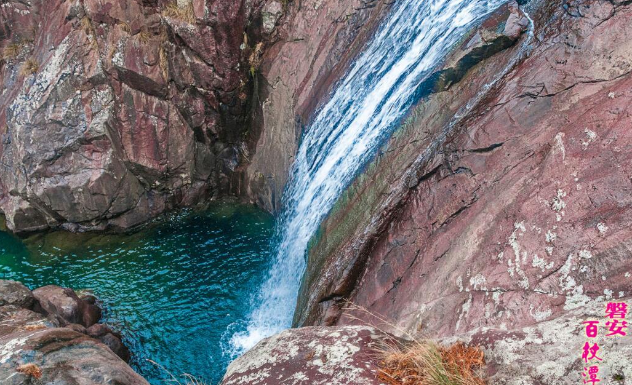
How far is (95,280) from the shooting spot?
10489 millimetres

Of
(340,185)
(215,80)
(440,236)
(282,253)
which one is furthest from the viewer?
(215,80)

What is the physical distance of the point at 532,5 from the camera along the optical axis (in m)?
6.20

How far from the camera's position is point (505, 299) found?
4.18 m

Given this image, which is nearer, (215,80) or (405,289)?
(405,289)

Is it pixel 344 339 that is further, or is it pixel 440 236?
pixel 440 236

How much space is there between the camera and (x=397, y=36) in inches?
335

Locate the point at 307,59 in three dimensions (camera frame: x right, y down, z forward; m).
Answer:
(-0.21, -3.22, 10.73)

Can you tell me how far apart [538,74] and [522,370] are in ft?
12.1

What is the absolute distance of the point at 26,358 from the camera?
15.4 feet

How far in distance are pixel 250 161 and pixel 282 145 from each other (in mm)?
1656

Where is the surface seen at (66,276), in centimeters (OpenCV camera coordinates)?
(-602, 202, 1064)

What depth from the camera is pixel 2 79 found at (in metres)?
12.4

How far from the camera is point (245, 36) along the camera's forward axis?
11557mm

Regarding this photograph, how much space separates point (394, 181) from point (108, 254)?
8150mm

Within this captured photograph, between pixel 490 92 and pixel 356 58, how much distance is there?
4.13m

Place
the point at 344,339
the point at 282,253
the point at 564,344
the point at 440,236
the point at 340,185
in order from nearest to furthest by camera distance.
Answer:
the point at 564,344
the point at 344,339
the point at 440,236
the point at 340,185
the point at 282,253

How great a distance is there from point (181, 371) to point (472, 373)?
6.44 metres

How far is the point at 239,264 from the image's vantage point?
35.1 feet

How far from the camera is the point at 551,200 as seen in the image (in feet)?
14.6

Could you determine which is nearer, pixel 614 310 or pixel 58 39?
pixel 614 310

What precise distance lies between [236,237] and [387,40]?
6146mm

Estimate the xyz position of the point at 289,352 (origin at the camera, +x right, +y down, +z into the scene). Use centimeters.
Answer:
(-24, 145, 400)
